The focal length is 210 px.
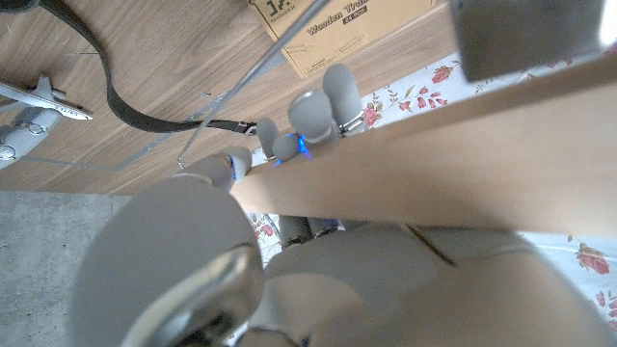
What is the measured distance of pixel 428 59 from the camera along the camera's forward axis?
51.4 cm

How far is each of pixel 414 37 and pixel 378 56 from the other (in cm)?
7.2

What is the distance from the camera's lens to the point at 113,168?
614 millimetres

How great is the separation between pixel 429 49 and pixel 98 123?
2.362 ft

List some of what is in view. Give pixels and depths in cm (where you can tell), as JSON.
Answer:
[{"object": "stand", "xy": [453, 158]}, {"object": "package", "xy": [336, 28], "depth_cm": 28.3}]

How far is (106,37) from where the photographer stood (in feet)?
0.945

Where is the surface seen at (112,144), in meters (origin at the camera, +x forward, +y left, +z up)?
(0.509, 0.454, 0.076)

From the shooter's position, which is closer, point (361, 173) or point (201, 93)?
point (361, 173)

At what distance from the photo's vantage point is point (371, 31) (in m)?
0.303

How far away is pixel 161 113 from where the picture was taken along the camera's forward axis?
453 mm

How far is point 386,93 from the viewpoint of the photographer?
573 mm

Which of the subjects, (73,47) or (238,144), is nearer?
(73,47)

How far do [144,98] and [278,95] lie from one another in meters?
0.263

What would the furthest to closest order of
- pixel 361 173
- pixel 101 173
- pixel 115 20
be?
pixel 101 173 > pixel 115 20 > pixel 361 173

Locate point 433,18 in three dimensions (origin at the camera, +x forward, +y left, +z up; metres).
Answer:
(0.402, -0.243, 0.276)

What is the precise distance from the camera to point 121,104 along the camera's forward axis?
39.3 centimetres

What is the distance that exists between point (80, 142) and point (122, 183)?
28.8 centimetres

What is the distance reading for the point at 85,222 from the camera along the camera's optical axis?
703mm
